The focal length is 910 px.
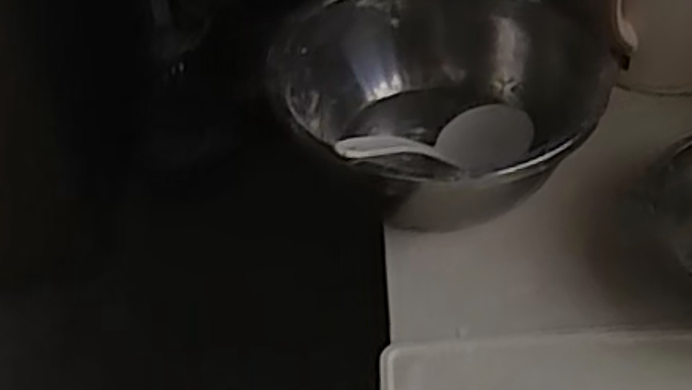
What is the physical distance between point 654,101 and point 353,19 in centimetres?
25.4

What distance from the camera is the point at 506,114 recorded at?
71.7cm

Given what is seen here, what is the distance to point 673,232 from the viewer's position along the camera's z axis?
622mm

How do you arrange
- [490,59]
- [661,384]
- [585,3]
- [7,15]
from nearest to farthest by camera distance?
[661,384]
[585,3]
[490,59]
[7,15]

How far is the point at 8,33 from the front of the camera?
1.42 metres

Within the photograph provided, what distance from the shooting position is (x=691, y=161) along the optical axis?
64.3 cm

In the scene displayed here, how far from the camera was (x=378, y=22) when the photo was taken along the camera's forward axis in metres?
0.75

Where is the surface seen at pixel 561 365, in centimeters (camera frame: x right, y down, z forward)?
(14.1, 11.1, 59.0)

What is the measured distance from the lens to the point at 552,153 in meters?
0.59

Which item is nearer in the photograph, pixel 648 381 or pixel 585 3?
pixel 648 381

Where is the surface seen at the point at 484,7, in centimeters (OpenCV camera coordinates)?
(10.7, -14.5, 69.9)

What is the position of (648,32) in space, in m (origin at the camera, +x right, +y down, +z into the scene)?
(0.241, -0.130, 0.717)

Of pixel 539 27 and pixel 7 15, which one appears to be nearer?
pixel 539 27

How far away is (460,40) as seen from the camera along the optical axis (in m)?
0.73

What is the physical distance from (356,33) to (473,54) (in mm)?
98

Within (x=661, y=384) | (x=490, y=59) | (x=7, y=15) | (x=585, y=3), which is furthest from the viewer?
(x=7, y=15)

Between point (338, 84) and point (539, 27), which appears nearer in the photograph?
point (539, 27)

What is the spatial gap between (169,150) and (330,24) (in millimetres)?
888

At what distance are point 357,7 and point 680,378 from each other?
37.6 centimetres

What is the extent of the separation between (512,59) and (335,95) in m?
0.15

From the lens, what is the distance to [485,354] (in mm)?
599

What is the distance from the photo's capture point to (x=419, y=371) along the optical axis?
0.60 metres

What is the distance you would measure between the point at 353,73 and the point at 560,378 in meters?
0.30
